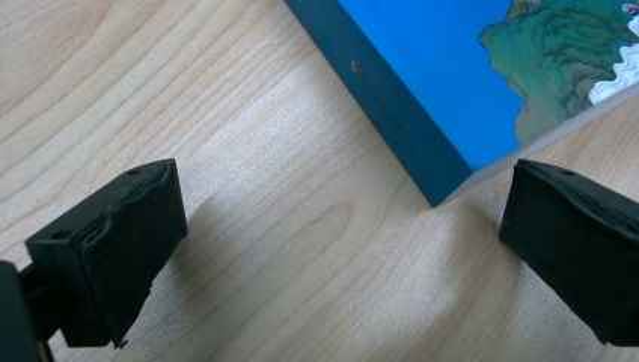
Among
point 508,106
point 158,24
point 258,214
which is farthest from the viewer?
point 158,24

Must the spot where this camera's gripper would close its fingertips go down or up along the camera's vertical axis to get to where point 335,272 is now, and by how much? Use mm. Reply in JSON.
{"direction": "down", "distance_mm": 23}

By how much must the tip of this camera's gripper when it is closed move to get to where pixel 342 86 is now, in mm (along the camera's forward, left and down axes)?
(2, 2, -35)

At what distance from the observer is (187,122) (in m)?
0.108

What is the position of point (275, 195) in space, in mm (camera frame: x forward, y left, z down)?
(99, 13, 4)

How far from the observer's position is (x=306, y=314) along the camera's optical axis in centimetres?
8.7

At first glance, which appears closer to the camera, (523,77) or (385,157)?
(523,77)

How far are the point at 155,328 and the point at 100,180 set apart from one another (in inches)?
1.92

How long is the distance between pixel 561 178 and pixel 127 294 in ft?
0.307

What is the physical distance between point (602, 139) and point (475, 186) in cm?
4.9

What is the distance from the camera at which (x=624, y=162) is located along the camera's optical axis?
0.340 ft

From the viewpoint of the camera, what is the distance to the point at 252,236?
95 mm

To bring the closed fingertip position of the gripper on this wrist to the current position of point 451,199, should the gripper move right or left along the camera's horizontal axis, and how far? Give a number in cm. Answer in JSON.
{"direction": "right", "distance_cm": 3.0}

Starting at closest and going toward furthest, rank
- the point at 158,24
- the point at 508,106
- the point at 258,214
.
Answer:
the point at 508,106
the point at 258,214
the point at 158,24

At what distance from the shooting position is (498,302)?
8.8 centimetres

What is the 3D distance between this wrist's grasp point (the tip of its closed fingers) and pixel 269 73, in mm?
49

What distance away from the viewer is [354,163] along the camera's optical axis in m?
0.103

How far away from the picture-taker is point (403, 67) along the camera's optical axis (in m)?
0.081

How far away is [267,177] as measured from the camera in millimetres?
101

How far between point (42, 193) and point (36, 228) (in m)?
0.011

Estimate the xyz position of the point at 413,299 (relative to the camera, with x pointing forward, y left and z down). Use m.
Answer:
(0.088, -0.025, 0.032)

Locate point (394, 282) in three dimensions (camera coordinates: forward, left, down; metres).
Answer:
(0.090, -0.021, 0.028)

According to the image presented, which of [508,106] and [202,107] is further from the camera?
[202,107]

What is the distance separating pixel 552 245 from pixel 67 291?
0.311 feet

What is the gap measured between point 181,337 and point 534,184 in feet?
0.310

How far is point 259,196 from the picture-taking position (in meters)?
0.099

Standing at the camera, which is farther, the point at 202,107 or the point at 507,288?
the point at 202,107
